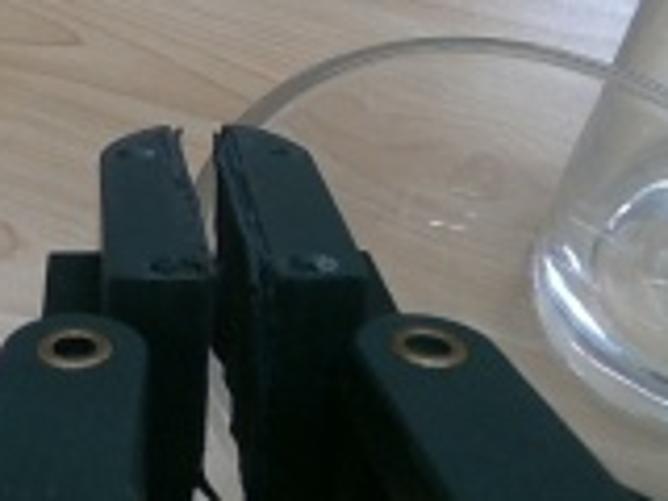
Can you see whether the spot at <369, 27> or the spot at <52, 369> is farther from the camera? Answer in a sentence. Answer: Of the spot at <369, 27> and the spot at <52, 369>, the one farther from the camera is the spot at <369, 27>.
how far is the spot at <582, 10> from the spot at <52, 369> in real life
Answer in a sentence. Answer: The direct distance between the spot at <52, 369> and the spot at <582, 10> works out to 22.3 cm.
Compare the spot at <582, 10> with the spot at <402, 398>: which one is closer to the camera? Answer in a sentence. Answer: Between the spot at <582, 10> and the spot at <402, 398>, the one closer to the camera is the spot at <402, 398>.
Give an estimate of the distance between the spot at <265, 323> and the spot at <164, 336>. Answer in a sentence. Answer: The estimated distance from the spot at <164, 336> to the spot at <265, 323> is 0.9 cm.
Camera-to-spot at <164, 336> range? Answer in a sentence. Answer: In camera coordinates, the spot at <164, 336> has a depth of 7.8 cm.
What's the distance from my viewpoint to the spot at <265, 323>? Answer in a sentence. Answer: The photo places the spot at <265, 323> at a depth of 7.9 cm.
